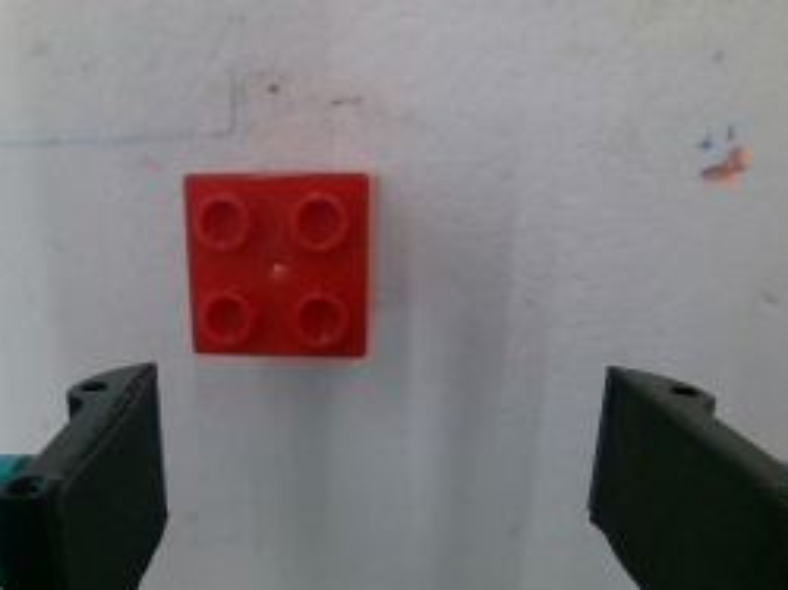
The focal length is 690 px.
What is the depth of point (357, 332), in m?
0.118
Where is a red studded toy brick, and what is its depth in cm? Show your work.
Position in the image: (275, 225)
Edges: (275, 175), (275, 354)
Size in pixels = 354 - 175 = 179 px
Physical size ≈ 3.0 cm
Depth = focal length * physical size / size in pixels = 690 * 3.0 / 179 = 11.6 cm
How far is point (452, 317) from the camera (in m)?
0.154
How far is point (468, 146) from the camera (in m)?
0.144
